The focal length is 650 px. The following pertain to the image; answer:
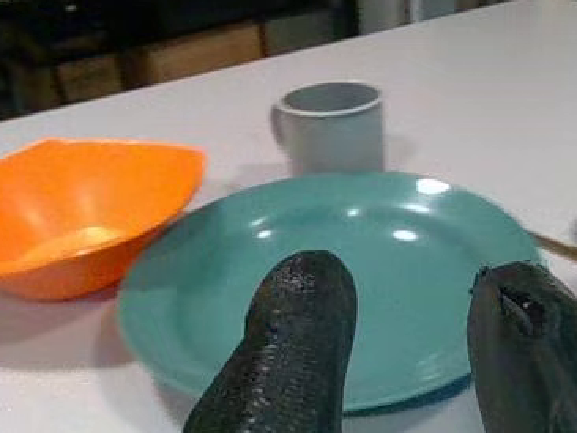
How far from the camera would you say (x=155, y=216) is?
18.44 inches

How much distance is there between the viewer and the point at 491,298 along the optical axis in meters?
0.076

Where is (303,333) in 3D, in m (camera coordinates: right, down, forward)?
(0.002, 0.013, 0.071)

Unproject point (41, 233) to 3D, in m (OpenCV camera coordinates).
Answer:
(-0.170, 0.013, 0.467)

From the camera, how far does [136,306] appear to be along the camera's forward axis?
0.344 metres

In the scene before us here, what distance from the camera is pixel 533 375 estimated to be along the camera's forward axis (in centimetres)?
7.1

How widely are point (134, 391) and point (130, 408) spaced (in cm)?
1.1

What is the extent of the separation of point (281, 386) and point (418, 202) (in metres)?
0.380

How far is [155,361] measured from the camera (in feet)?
0.992

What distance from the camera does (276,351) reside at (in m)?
0.068

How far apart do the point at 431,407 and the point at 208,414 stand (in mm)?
246

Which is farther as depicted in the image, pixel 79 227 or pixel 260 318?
pixel 79 227

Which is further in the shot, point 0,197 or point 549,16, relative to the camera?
point 549,16

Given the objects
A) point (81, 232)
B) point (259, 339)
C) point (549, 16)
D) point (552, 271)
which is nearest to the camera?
point (259, 339)

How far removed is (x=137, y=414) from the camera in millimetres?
317

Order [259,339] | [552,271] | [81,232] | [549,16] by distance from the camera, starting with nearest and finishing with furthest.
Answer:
[259,339] → [552,271] → [81,232] → [549,16]

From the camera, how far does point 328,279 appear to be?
8.0 centimetres

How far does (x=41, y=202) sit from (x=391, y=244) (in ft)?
0.824

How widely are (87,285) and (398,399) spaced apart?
0.675ft

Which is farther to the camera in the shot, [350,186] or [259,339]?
[350,186]

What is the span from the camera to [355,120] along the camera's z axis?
0.455m

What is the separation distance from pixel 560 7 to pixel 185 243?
89.0cm

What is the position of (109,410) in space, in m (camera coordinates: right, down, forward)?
(-0.086, 0.095, 0.322)
